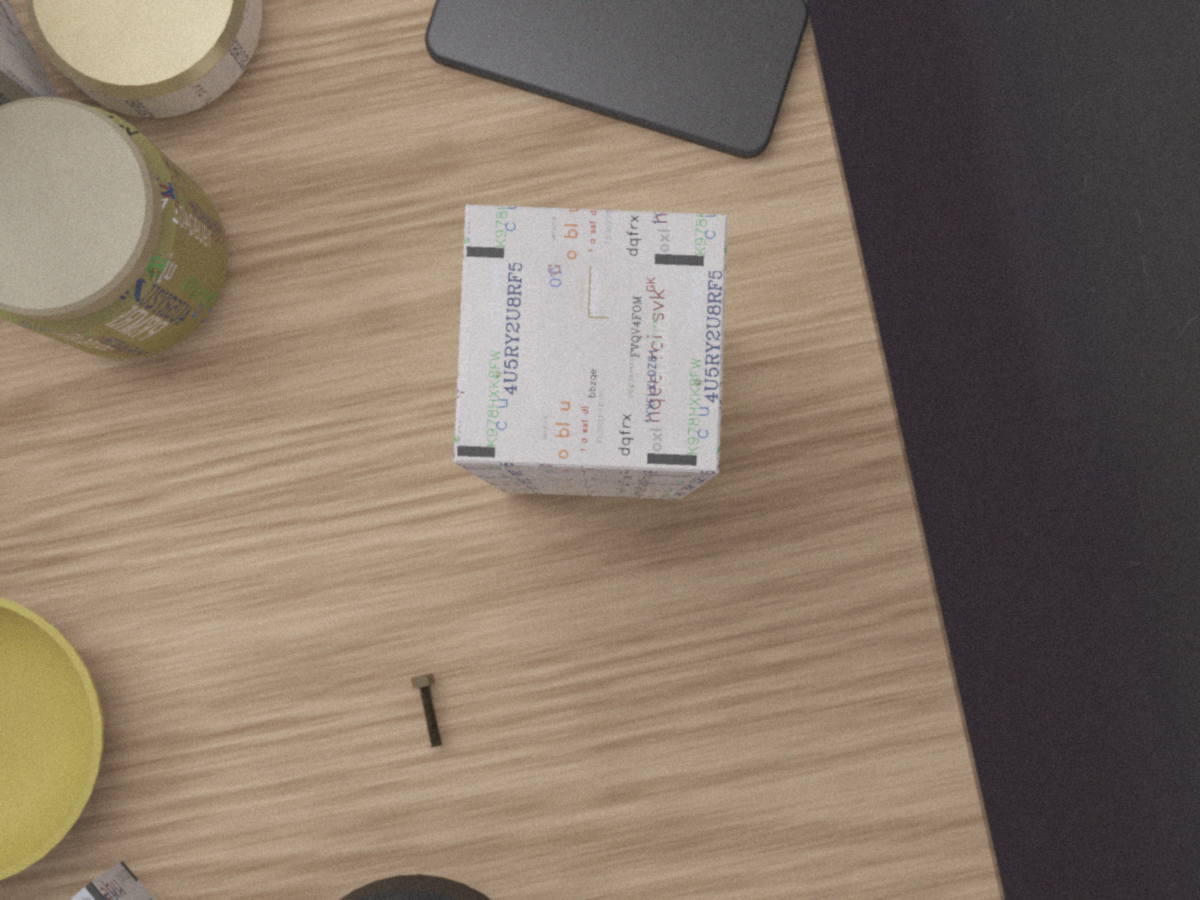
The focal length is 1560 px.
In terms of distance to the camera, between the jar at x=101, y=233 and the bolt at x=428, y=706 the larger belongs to the bolt.
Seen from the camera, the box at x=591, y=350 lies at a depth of 411 millimeters.
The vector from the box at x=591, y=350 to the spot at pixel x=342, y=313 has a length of 233 millimeters.
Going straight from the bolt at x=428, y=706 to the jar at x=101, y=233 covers 215 millimeters.
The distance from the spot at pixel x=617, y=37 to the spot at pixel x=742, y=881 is 335 millimeters.
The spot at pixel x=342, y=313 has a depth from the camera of 619 millimeters.
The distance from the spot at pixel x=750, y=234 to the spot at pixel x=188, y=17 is 232 millimeters.
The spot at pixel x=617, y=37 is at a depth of 618 millimeters.
